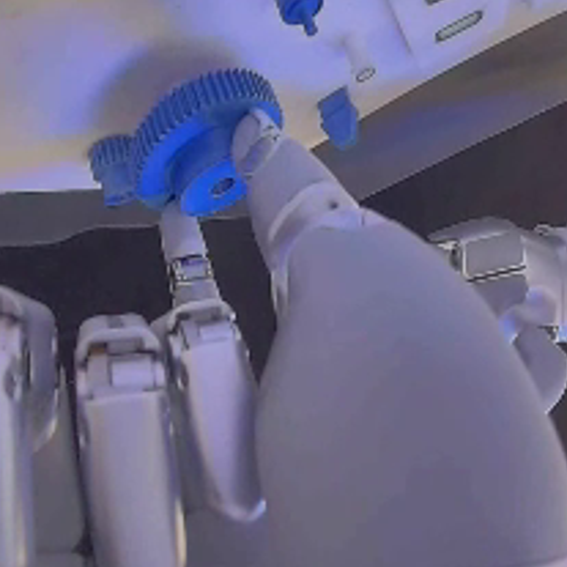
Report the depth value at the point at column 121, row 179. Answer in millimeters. ~153 mm.
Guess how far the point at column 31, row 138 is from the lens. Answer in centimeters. ~12.1 cm.
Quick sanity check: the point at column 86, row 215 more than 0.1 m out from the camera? Yes.
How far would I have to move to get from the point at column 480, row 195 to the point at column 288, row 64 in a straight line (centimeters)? ~58.7 cm.
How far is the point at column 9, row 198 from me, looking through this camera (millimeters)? ~153 mm.
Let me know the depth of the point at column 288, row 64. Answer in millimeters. ~156 mm.
